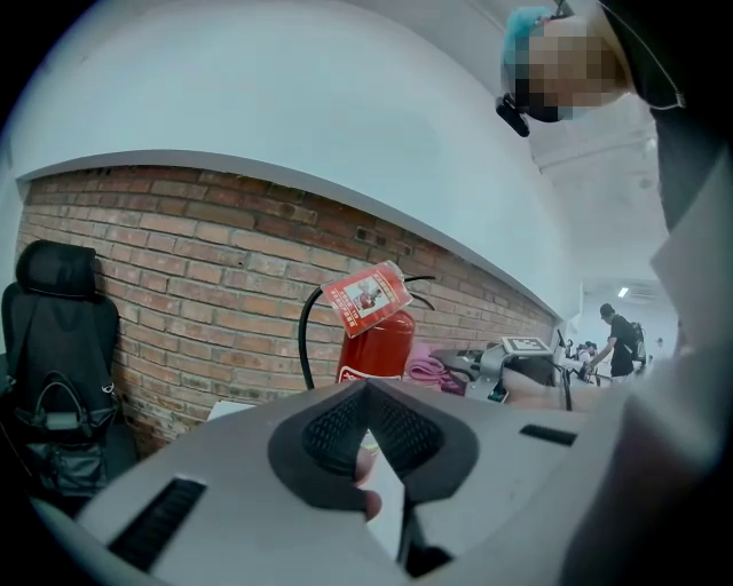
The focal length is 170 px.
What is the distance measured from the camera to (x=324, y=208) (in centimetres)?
51.6

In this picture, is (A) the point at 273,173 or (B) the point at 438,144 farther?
(B) the point at 438,144

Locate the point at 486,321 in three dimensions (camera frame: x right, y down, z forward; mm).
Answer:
(720, 157, 903)

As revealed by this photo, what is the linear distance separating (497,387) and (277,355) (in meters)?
0.55

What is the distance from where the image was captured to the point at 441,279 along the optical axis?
2.384 feet

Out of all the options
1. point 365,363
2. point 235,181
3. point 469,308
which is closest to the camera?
point 365,363

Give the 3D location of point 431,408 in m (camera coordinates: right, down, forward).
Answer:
(0.030, 0.053, 0.069)

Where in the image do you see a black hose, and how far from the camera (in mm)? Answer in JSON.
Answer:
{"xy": [302, 343], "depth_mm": 291}

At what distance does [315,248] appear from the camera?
517 millimetres

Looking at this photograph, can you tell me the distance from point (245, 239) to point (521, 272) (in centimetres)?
130.9

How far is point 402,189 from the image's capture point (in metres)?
0.45

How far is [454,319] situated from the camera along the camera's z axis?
2.557 ft

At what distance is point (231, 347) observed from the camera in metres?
0.43

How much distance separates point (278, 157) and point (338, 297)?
0.38m

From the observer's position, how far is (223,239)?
40.9cm

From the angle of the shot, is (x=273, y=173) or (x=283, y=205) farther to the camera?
(x=283, y=205)

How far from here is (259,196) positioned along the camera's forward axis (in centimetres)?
43.6

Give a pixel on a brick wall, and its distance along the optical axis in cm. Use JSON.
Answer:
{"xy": [206, 276], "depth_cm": 39.6}

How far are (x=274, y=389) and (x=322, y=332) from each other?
25.4 centimetres
